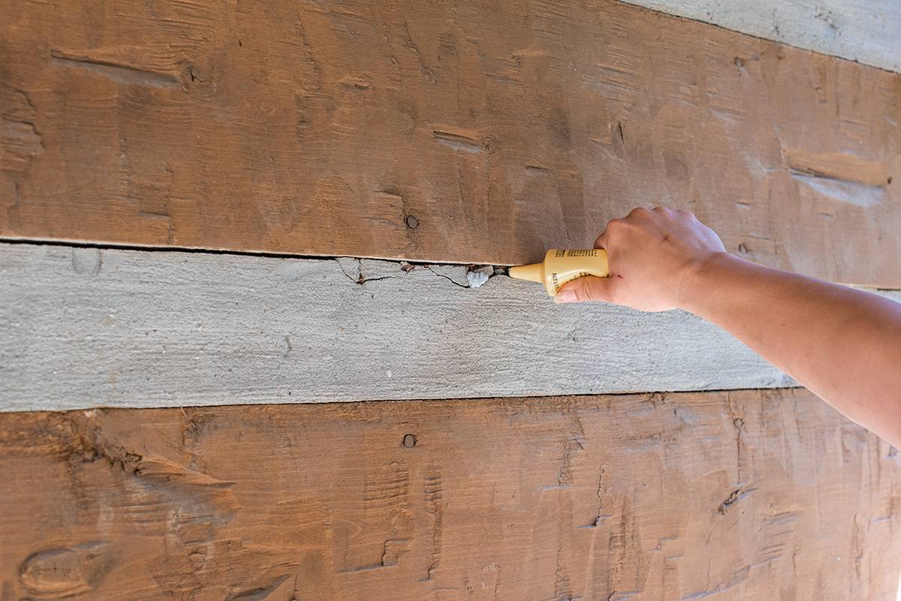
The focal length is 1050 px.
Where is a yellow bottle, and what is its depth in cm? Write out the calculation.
Position in the image: (564, 267)
Edge pixels: (510, 276), (607, 259)
Span in the image = √((607 - 510)² + (276 - 259)²) = 98 px
Physical span ≈ 10.0 cm
Distance from the camera = focal length · physical span / span in the image = 1050 · 10.0 / 98 = 107.1 cm
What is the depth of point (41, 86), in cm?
93.6
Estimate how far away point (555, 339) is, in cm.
113.1
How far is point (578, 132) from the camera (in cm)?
114.9
